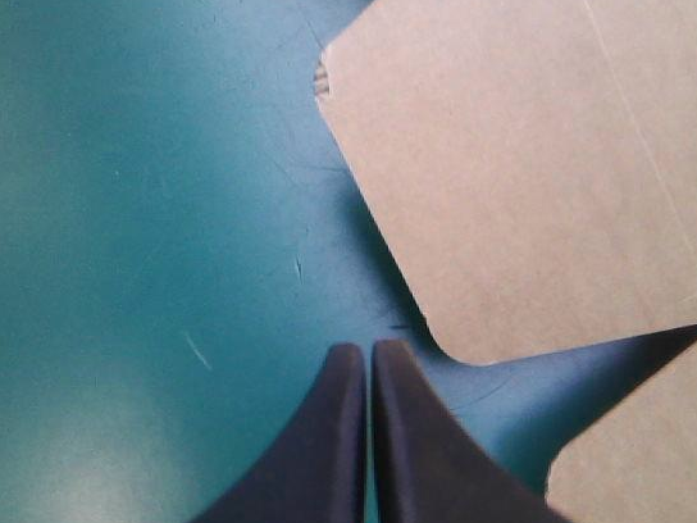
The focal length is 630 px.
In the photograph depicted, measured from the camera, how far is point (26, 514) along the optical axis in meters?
0.26

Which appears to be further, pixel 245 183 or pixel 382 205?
pixel 245 183

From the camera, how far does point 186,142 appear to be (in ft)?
0.94

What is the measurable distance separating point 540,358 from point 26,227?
8.98 inches

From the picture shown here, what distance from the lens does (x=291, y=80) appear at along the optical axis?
0.29 meters

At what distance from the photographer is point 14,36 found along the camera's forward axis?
0.30m

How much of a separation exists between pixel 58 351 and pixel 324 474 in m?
0.23

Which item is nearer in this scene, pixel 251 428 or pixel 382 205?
pixel 382 205

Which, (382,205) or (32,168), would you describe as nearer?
(382,205)

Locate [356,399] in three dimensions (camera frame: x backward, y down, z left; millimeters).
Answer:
(-96, 20, -1)

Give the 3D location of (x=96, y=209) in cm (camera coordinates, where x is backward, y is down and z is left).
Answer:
(-28.2, -2.3, 11.1)

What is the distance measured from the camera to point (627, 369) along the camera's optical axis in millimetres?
267

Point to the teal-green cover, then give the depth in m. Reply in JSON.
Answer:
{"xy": [113, 203], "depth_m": 0.283}

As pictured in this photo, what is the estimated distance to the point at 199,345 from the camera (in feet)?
0.89

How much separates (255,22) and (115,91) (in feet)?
0.24

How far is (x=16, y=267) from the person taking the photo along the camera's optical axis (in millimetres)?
279

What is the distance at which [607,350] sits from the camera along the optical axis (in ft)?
0.88

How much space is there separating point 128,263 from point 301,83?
11.1cm
